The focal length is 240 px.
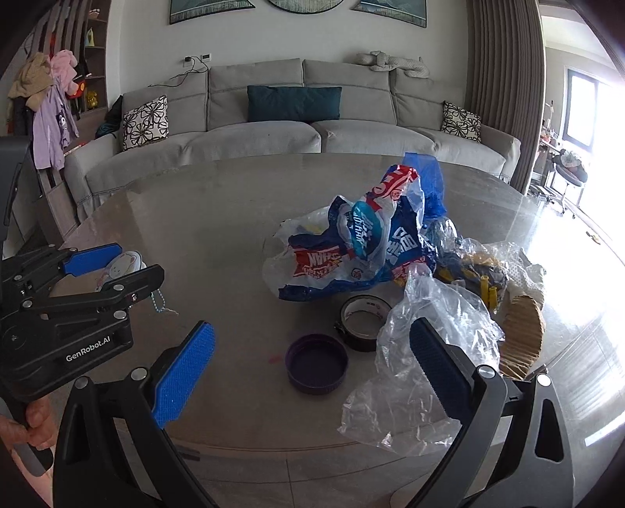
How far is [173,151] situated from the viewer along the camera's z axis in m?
1.017

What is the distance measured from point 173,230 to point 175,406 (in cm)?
31.6

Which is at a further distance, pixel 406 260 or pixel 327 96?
pixel 327 96

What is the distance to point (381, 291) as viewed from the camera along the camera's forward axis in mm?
233

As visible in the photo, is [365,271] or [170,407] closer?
[170,407]

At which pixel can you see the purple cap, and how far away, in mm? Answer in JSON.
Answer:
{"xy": [316, 363], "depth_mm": 166}

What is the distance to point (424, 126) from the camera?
5.209 ft

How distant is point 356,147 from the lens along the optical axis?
118.0cm

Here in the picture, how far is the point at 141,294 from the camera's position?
119 mm

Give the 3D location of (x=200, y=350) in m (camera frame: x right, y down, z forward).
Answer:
(-0.049, 0.041, 0.093)

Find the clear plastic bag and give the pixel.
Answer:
(421,375)

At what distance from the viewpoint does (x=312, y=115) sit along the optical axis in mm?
1404

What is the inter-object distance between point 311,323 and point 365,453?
0.391 feet

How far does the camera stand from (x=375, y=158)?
24.60 inches

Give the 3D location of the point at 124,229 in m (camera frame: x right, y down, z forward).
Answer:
(-0.332, -0.050, 0.328)

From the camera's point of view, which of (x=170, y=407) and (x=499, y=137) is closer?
(x=170, y=407)

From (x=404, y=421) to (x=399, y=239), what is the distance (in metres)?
0.137

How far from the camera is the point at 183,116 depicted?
1336mm

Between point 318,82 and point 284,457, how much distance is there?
6.445ft
